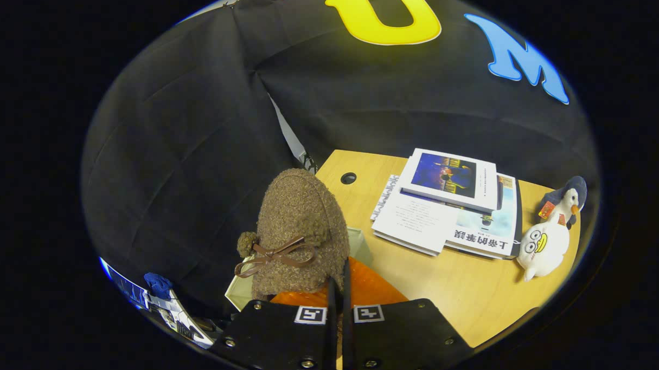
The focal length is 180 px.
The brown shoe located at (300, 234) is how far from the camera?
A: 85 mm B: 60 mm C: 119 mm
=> C: 119 mm
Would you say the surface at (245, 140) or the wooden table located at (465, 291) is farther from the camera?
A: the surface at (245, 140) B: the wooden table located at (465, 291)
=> A: the surface at (245, 140)
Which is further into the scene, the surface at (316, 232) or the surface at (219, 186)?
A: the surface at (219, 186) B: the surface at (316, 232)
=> A: the surface at (219, 186)
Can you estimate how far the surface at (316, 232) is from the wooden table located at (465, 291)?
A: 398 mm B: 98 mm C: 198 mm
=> A: 398 mm
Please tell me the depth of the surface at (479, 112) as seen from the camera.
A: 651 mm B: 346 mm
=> B: 346 mm
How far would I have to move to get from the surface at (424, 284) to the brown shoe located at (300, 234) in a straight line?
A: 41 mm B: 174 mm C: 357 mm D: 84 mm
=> C: 357 mm
